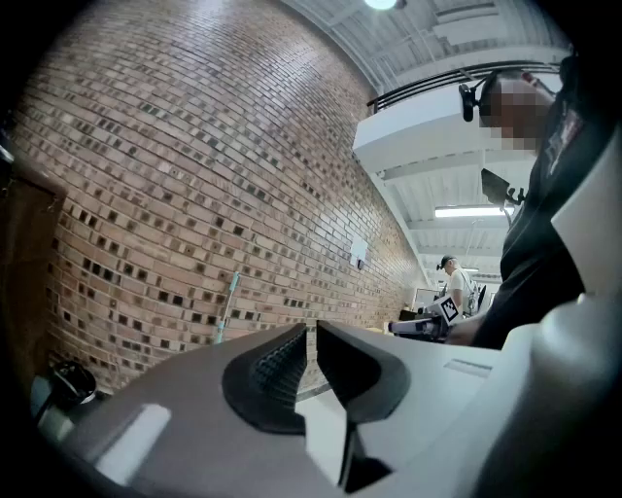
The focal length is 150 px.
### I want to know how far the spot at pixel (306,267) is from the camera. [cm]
101.6 cm.

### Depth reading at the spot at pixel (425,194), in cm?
203.9 cm.

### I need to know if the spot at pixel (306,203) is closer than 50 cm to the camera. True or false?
False.

